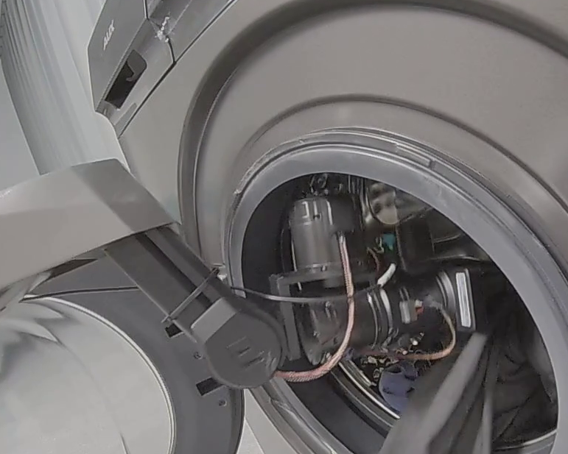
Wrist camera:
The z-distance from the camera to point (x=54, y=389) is 14.2 in.
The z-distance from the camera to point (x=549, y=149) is 5.1 in.
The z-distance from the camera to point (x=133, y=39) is 12.2 in.
